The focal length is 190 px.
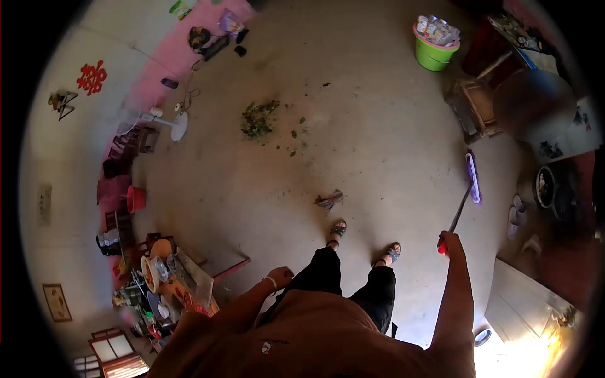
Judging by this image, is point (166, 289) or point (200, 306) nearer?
point (200, 306)

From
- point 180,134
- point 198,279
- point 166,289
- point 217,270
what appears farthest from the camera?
point 180,134

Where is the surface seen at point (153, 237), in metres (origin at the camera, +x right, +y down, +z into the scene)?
(-2.343, 0.637, 2.065)

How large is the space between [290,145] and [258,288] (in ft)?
3.747

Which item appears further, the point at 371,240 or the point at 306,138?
the point at 306,138

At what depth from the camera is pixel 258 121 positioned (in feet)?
5.045

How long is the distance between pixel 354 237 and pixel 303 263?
423 millimetres

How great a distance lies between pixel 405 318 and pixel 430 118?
142.9cm

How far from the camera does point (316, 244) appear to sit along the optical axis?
132.6cm

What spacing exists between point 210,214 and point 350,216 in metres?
1.299

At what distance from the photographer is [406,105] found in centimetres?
119.1

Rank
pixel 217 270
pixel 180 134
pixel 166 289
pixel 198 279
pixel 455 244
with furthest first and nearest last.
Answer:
pixel 180 134 > pixel 217 270 > pixel 166 289 > pixel 198 279 > pixel 455 244

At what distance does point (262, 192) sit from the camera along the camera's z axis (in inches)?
59.01

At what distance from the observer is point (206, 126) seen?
179.2cm

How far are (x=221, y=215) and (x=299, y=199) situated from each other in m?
0.795

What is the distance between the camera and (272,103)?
150.3 cm

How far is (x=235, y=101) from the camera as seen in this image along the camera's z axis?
1655mm

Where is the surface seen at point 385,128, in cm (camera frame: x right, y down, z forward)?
(50.2, -45.7, 123.7)

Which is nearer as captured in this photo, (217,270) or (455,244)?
(455,244)

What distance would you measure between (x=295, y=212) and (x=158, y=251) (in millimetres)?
1120

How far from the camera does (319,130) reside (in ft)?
4.420

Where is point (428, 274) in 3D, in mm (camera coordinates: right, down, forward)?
(777, 546, 1059)

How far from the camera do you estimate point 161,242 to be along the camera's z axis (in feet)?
3.627
